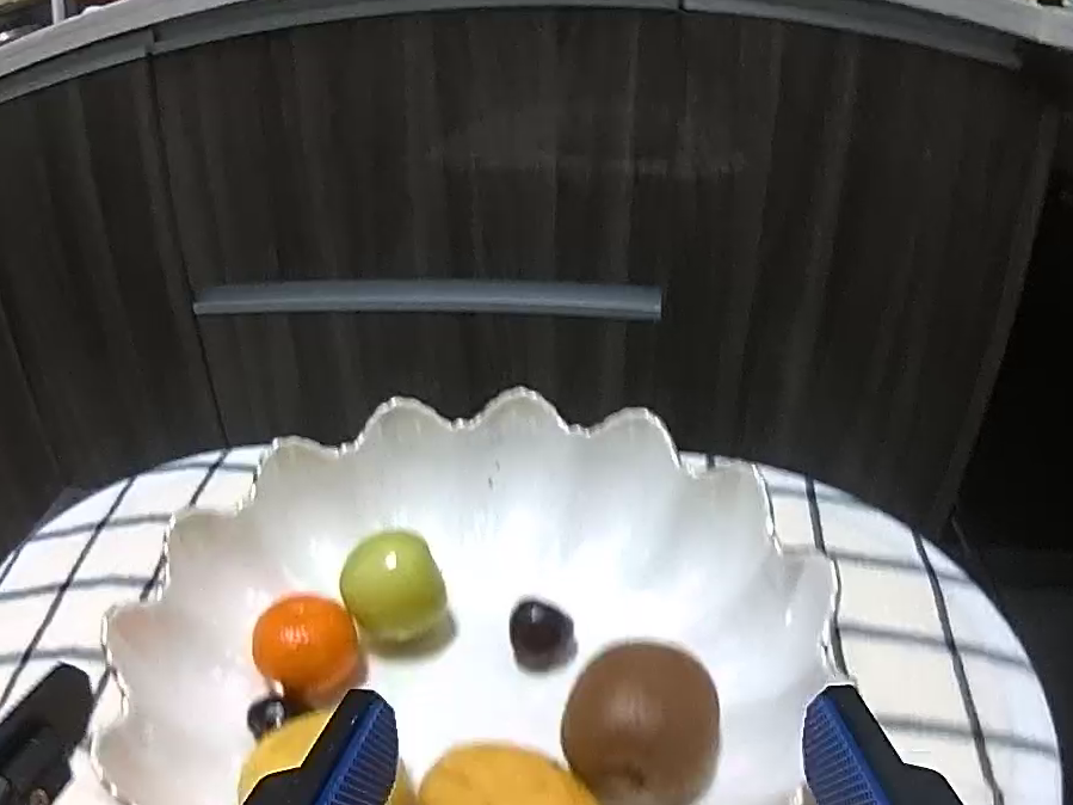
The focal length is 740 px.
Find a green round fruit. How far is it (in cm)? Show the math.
Position in the image: (392, 578)
Endpoints: (367, 537), (417, 638)
Span in pixels = √((417 - 367)² + (638 - 537)²) = 113 px
Real span ≈ 5.0 cm
Depth = focal length · real span / span in pixels = 740 · 5.0 / 113 = 32.7 cm
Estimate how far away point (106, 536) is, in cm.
38.3
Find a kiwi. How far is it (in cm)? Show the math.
Position in the image: (643, 707)
Endpoints: (561, 727), (719, 727)
Span in pixels = 719 - 561 = 158 px
Real span ≈ 5.6 cm
Depth = focal length · real span / span in pixels = 740 · 5.6 / 158 = 26.2 cm
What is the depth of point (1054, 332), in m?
0.636
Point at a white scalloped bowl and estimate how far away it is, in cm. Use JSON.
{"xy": [524, 503], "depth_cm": 37.3}
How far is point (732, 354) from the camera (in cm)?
82.8
